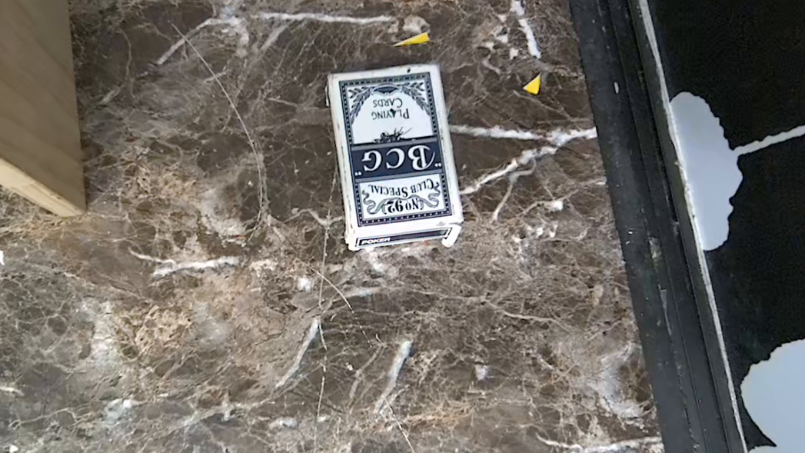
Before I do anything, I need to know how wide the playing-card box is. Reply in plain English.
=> 6.5 cm wide.
